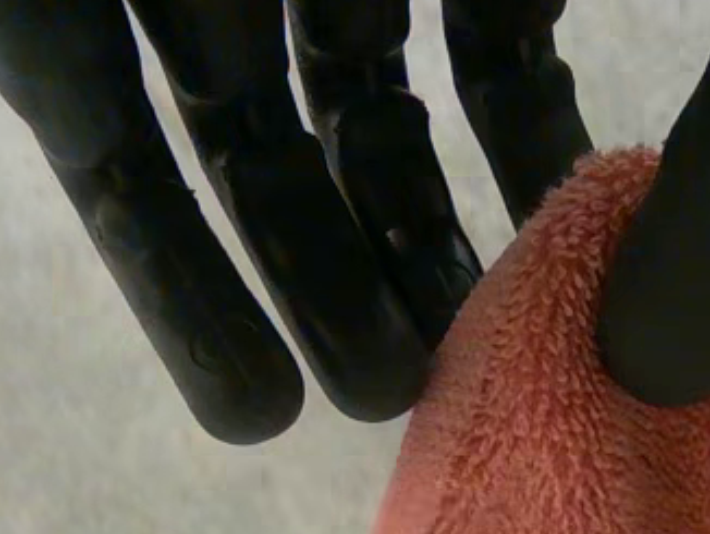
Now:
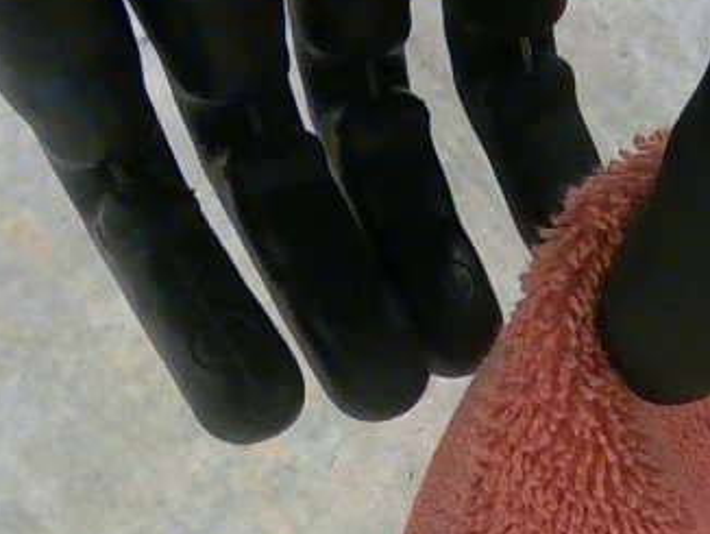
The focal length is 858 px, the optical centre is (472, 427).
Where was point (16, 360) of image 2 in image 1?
out of view
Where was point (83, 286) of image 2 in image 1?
out of view
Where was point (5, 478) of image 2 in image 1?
out of view
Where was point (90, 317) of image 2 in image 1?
out of view
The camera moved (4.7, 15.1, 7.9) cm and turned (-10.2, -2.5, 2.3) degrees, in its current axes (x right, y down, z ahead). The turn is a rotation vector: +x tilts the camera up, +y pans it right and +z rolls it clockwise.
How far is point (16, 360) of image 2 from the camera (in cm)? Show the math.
In image 1: out of view, so can't triangulate
Depth ~ 64.5 cm
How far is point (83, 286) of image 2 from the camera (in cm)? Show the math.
In image 1: out of view, so can't triangulate
Depth ~ 65.1 cm
